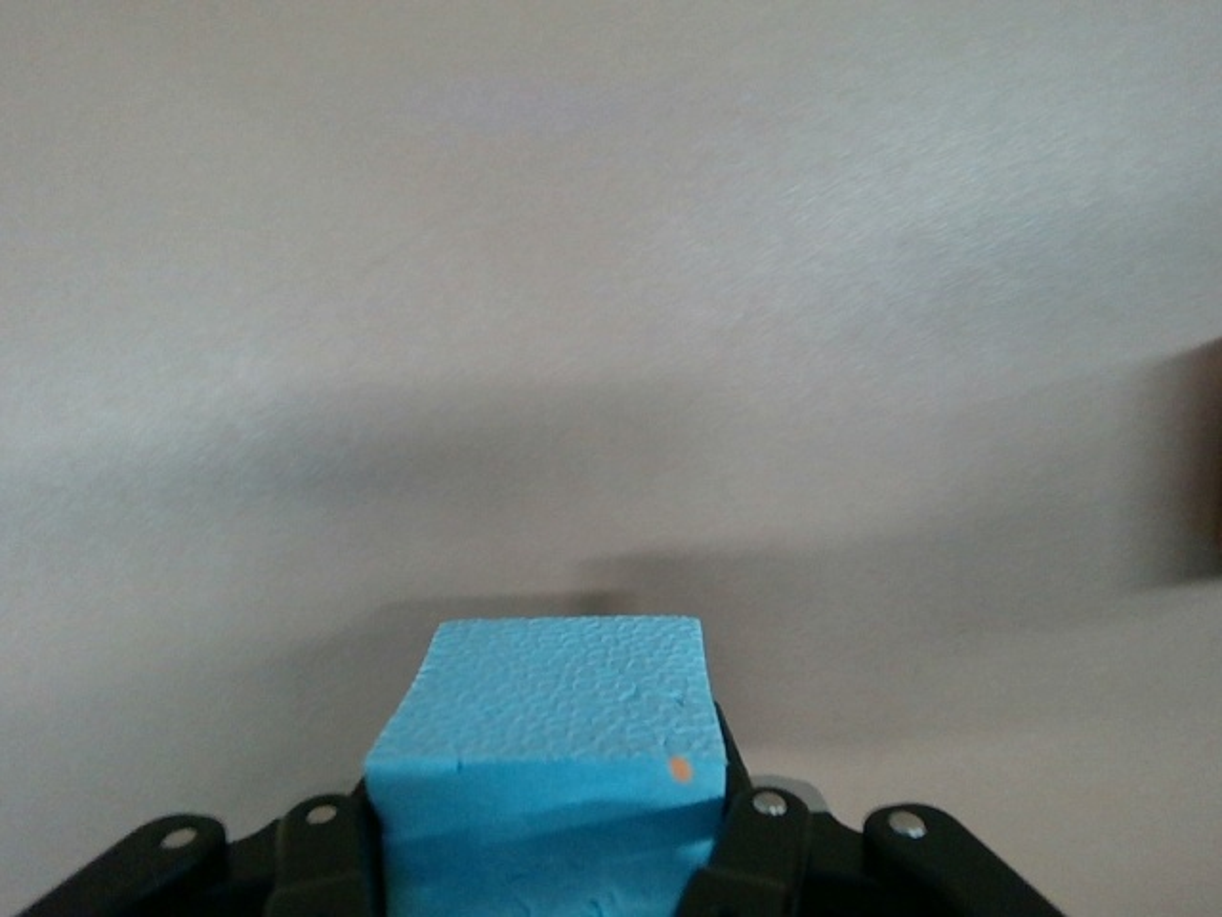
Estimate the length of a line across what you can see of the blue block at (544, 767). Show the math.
Real size ≈ 5.8 cm
Edge pixels: (365, 767), (724, 767)
Apparent size = 724 − 365 = 359 px
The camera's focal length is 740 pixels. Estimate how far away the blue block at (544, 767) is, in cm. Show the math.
Distance = focal length × real size / apparent size = 740 × 5.8 / 359 = 12.0 cm
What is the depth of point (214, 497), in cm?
21.4
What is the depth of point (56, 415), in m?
0.212
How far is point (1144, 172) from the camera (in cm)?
19.4
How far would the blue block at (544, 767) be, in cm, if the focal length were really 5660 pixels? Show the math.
Distance = focal length × real size / apparent size = 5660 × 5.8 / 359 = 91.4 cm
